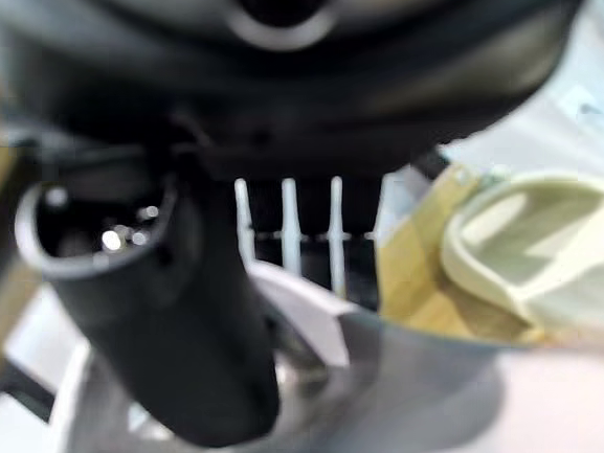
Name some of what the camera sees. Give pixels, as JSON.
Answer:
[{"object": "cream slipper", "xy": [540, 252]}]

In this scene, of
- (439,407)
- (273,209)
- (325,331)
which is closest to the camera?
(439,407)

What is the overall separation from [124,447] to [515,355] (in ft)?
0.343

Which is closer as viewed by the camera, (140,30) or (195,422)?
(140,30)

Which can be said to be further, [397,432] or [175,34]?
[397,432]

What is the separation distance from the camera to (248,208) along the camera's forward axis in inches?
4.72

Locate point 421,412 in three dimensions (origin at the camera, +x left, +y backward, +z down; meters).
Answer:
(-0.027, -0.068, 0.042)

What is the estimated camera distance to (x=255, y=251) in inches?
5.06

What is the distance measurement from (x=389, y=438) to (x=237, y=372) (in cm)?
3.8

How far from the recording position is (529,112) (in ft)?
1.113

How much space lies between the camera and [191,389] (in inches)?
2.64

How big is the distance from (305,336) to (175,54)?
0.081 m

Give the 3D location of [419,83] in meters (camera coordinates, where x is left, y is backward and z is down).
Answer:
(-0.018, -0.049, -0.022)

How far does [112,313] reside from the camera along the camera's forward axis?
0.054 metres

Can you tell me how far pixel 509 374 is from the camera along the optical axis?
0.061m

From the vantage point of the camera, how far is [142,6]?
42mm

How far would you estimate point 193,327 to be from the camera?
0.060 m

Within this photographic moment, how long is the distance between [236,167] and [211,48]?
0.073 feet
